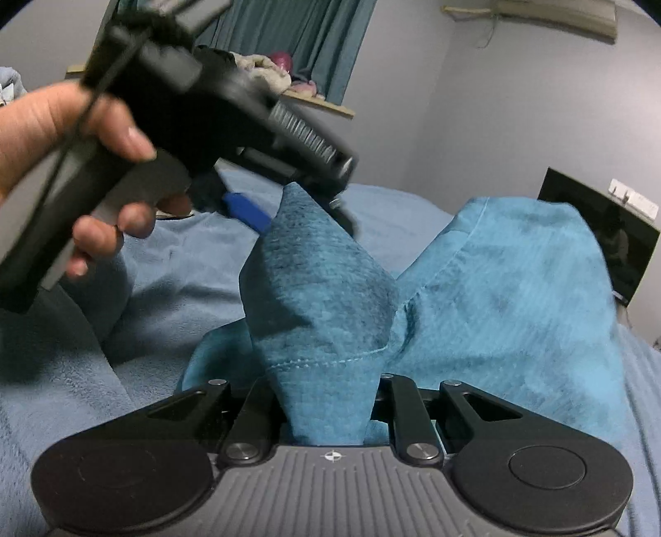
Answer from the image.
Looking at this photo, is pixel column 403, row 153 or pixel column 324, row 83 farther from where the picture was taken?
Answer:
pixel column 403, row 153
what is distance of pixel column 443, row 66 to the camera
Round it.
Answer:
2.0 m
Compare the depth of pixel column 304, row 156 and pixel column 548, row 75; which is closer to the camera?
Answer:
pixel column 304, row 156
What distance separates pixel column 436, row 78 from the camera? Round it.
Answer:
2.1 m
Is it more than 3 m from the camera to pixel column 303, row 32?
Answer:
no
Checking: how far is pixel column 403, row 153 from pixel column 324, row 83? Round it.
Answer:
0.9 m
